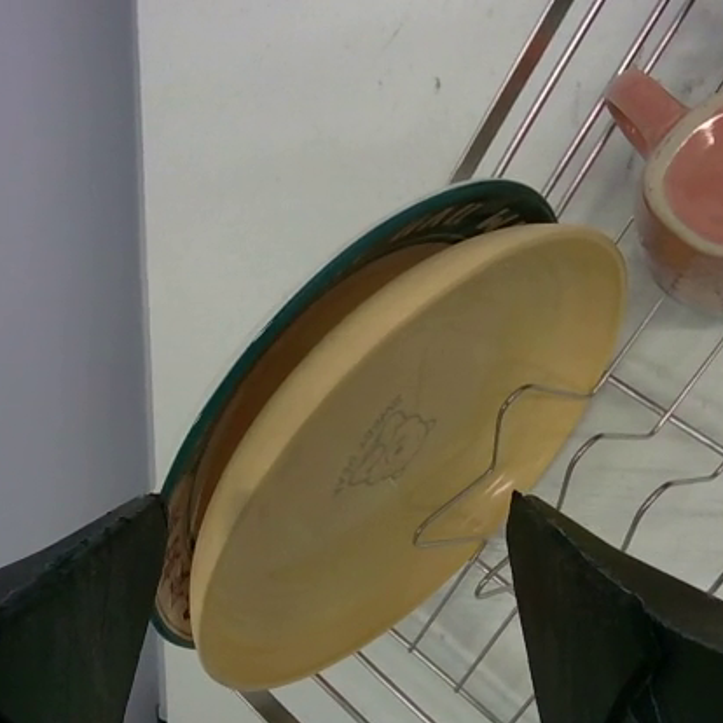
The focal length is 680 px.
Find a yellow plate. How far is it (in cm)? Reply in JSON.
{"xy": [376, 428], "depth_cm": 23.3}
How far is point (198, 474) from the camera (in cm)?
18.7
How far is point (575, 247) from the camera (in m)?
0.199
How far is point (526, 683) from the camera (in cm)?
34.5
